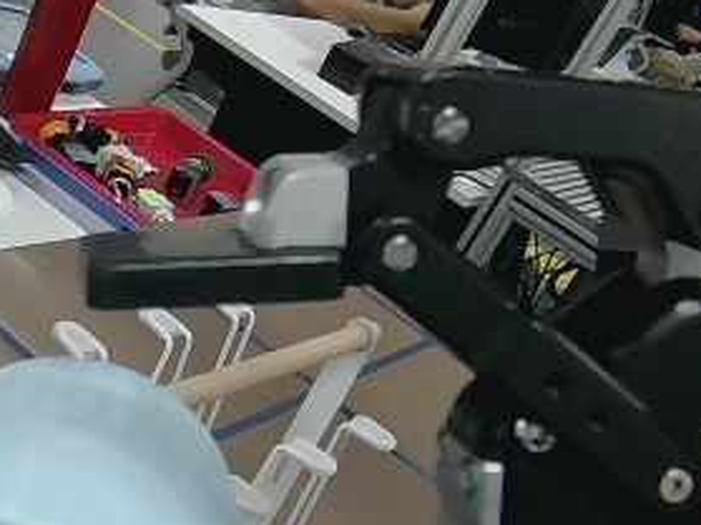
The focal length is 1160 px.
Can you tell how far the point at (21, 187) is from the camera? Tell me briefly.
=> Around 1.196 metres.
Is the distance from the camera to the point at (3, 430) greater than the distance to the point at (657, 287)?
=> nope
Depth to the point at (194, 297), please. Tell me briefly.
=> Somewhere near 0.166 metres.
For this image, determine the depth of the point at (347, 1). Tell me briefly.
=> Depth: 2.631 metres.
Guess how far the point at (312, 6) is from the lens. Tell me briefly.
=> About 2.667 metres from the camera.
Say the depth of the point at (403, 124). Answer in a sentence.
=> I'd estimate 0.168 metres.
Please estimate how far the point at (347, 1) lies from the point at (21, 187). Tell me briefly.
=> Looks like 1.557 metres.
